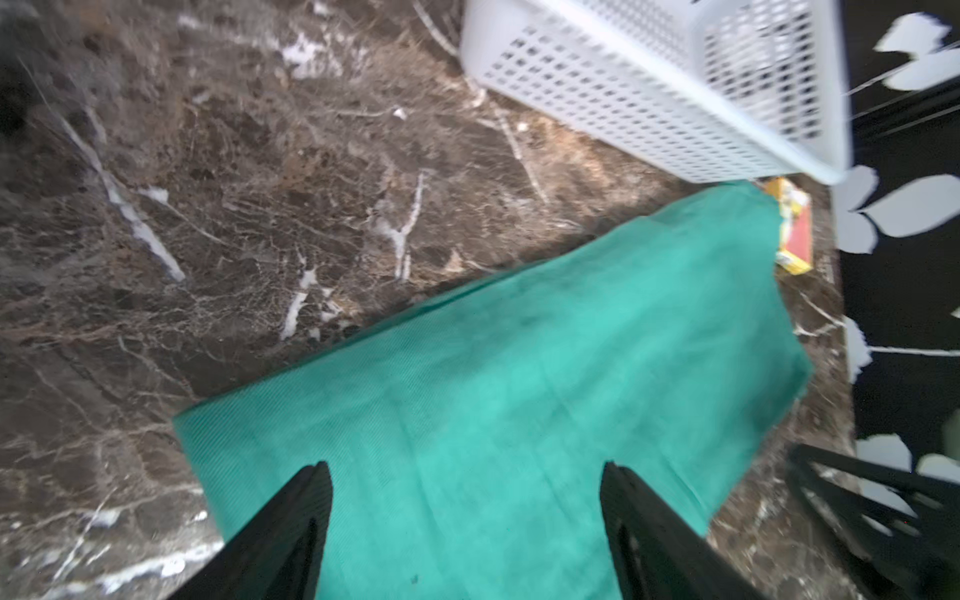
How far off are the gripper fingertips from the white slotted plastic basket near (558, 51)? No need to be exact.
Approximately 0.21m
